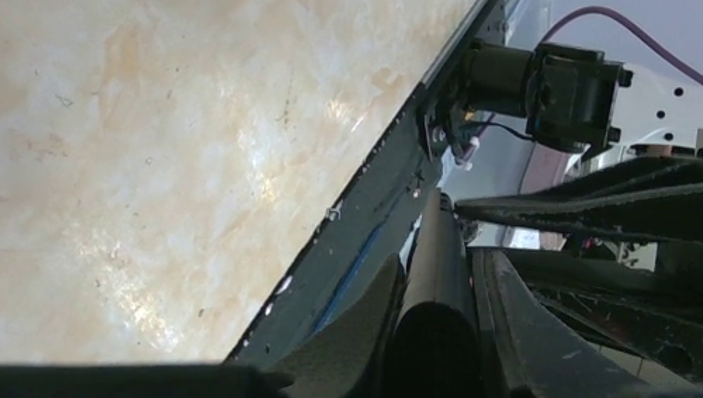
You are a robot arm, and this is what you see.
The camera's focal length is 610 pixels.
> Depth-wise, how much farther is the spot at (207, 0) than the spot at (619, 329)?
Approx. 10.4 centimetres.
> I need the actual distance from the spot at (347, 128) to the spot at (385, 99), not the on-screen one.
Approx. 5.4 centimetres.
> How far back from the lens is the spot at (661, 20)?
Approx. 73.9 centimetres.
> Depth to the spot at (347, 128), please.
Approx. 40.8 centimetres.
